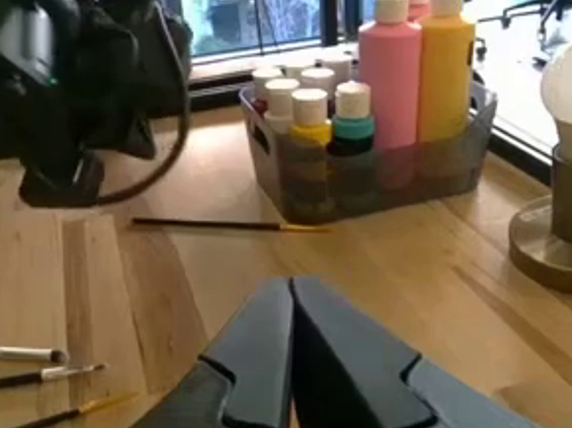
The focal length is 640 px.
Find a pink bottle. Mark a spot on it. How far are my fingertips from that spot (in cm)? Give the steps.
Where the fingertips would meet: pixel (299, 298), depth ≈ 10.9 cm
Pink bottle: pixel (389, 52), depth ≈ 50.0 cm
Ahead = object depth − fingertip depth = 50.0 − 10.9 = 39.1 cm
Right of the fingertips ≈ 10.8 cm
Down from the fingertips ≈ -12.5 cm
Straight-line distance = √(ahead² + right² + down²) = √(39.1² + 10.8² + (-12.5)²) = 42.4 cm
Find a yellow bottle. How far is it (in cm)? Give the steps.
Position in the image: (446, 28)
Edge pixels: (421, 62), (470, 62)
Size in the image = 470 − 421 = 49 px
Physical size ≈ 4.1 cm
Distance from the camera = focal length × physical size ÷ size in the image = 640 × 4.1 ÷ 49 = 53.6 cm
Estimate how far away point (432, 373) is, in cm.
7.1
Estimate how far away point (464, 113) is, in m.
0.533
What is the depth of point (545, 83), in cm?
39.3
